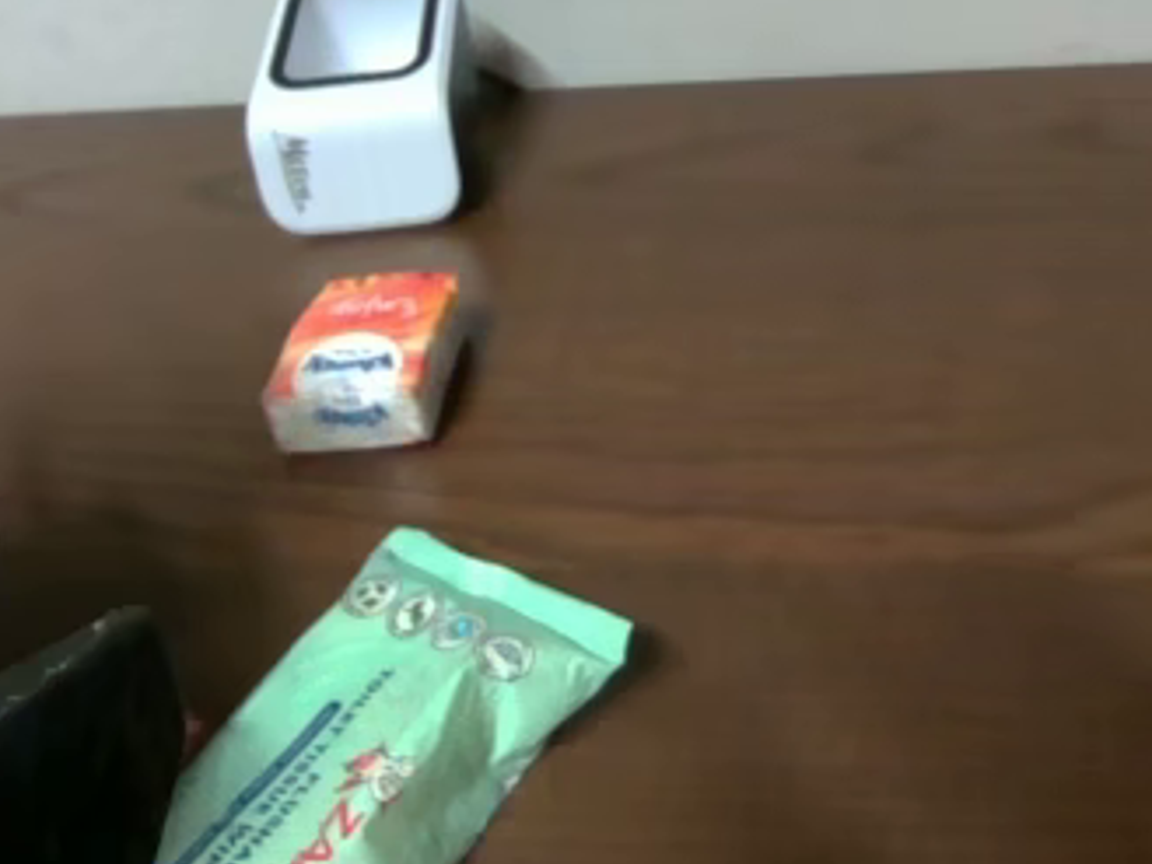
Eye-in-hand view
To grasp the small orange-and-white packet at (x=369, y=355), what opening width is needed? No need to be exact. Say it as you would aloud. five centimetres
